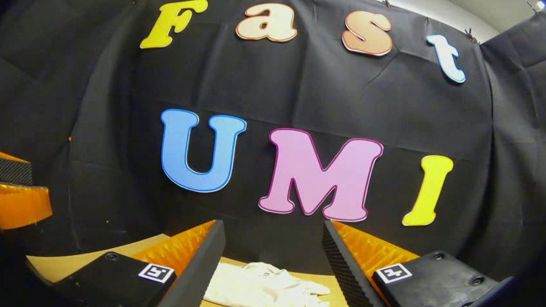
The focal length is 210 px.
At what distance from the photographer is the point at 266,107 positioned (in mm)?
650

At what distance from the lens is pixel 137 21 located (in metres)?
0.635

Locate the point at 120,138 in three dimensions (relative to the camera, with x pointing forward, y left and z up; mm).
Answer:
(670, 613, 47)

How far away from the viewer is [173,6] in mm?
645

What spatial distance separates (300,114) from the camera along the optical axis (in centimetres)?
63.7

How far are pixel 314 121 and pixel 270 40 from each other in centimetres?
38.5

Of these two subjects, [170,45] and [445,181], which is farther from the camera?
[170,45]

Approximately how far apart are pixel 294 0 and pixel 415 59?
1.935ft

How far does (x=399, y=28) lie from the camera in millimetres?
615

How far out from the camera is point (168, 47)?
0.658 meters

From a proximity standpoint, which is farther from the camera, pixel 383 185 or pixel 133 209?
pixel 133 209

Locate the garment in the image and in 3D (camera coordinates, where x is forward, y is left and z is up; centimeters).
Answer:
(263, 289), at (55.5, 3.4, -52.2)

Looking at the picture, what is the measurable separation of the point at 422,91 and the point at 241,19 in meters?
0.772

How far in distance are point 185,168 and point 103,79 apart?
552 millimetres

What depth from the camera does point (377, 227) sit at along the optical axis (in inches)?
24.23

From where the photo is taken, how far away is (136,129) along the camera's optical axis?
683mm

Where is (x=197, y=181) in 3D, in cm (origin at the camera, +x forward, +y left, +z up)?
(66.6, 25.3, -11.0)
